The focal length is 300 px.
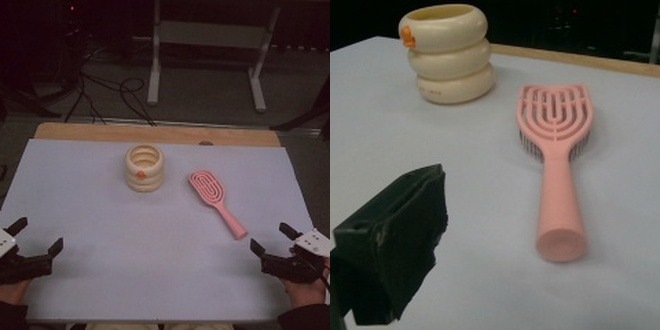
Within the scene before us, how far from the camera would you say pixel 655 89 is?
0.353 m

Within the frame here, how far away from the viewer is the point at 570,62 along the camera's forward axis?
1.659 feet

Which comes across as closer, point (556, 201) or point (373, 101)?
point (556, 201)

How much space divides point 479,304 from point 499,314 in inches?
0.56

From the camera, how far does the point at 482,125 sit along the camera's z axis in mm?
342

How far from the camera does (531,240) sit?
0.211 metres

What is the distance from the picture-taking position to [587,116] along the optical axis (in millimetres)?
266

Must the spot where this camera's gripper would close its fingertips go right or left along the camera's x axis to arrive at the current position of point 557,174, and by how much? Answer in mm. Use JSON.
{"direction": "right", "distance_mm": 21}

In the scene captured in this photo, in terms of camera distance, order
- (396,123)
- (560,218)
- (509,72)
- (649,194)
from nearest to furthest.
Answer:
1. (560,218)
2. (649,194)
3. (396,123)
4. (509,72)

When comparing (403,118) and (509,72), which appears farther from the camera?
(509,72)

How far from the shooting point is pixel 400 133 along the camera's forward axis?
0.352m

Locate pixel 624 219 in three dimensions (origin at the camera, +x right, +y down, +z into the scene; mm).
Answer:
(96, 40, 210)

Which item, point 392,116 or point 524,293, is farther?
point 392,116

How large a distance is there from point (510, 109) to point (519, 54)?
0.247 meters

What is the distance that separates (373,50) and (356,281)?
63.7 cm

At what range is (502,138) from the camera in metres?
0.317

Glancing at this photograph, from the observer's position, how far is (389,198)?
75 millimetres

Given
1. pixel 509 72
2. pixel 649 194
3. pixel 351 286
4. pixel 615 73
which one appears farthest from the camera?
pixel 509 72

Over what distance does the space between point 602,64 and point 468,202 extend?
0.371 metres

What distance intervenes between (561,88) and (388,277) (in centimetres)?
29.0

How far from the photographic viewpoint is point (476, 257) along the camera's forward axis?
0.682 feet

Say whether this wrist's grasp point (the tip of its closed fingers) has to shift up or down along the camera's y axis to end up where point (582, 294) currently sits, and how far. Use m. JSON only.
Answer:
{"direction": "down", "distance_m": 0.072}

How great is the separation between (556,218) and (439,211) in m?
0.105

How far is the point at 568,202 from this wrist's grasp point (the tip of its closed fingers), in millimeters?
85

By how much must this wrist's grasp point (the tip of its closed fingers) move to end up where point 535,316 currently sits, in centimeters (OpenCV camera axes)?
(-0.3, 8.1, 6.0)

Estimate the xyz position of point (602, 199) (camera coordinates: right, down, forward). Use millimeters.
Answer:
(86, 28, 228)

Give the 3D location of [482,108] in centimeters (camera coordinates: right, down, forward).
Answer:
(-1.5, -7.0, 37.6)
